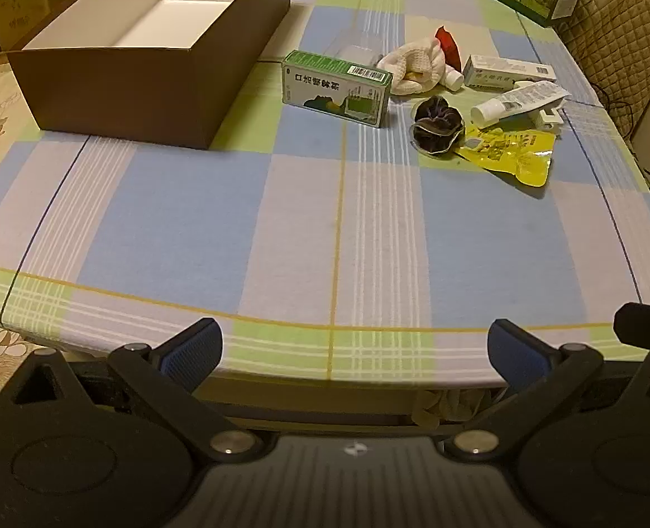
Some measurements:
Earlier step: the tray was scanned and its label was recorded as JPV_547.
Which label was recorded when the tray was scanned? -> The label recorded for the tray was JPV_547.
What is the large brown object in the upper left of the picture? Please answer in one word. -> Box
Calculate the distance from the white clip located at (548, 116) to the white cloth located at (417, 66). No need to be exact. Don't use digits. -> Seventeen centimetres.
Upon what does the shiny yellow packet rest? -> The shiny yellow packet rests on the checked cloth.
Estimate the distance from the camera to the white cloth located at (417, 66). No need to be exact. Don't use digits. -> Forty-three centimetres.
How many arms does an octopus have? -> Eight arms
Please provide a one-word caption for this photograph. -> Tabletop
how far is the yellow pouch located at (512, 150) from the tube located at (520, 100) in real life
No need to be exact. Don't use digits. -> Nine centimetres.
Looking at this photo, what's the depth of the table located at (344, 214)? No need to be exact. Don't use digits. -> Thirty-six centimetres.
